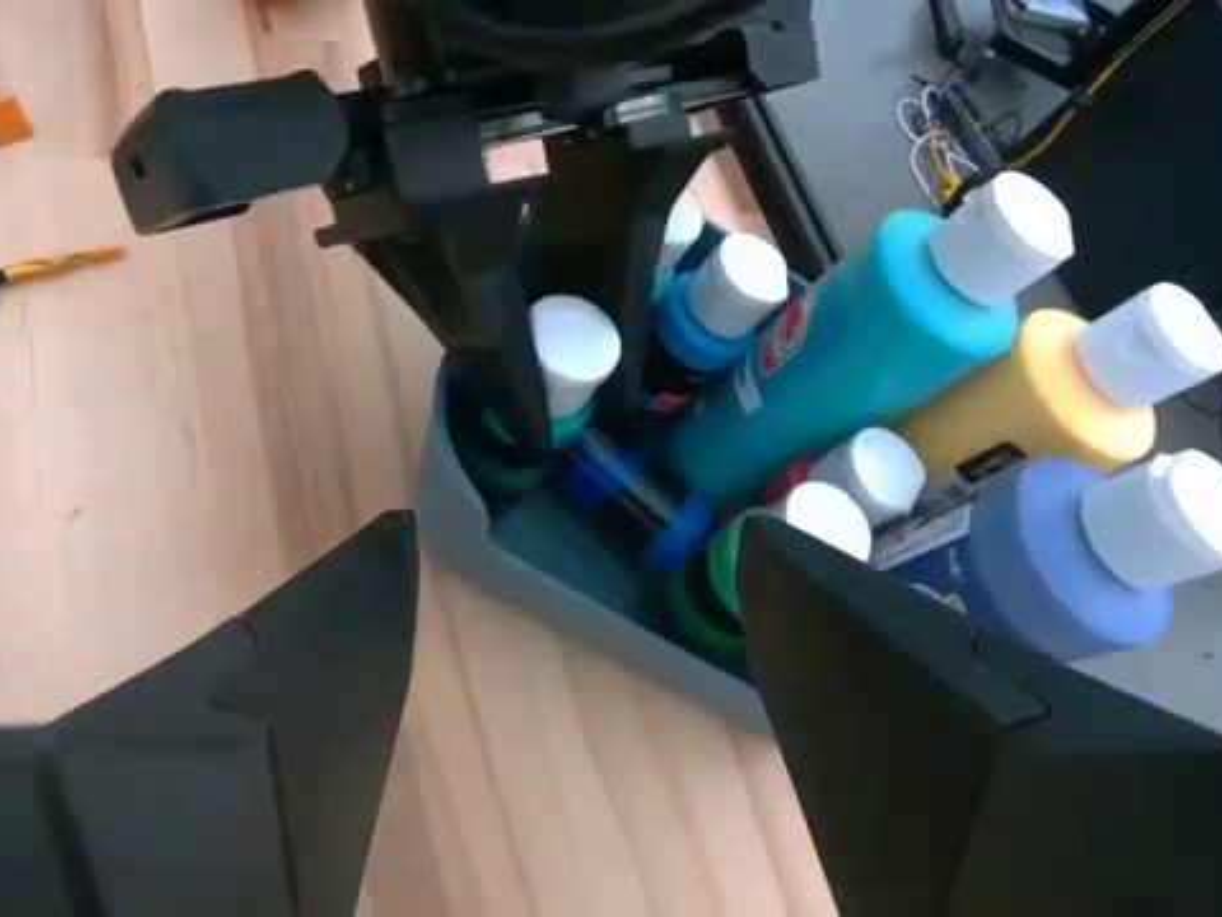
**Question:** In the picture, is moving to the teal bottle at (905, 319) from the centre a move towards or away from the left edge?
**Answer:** away from

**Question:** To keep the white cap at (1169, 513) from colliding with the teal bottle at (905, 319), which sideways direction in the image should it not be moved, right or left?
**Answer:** left

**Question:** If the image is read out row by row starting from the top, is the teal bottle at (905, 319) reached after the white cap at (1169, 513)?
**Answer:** no

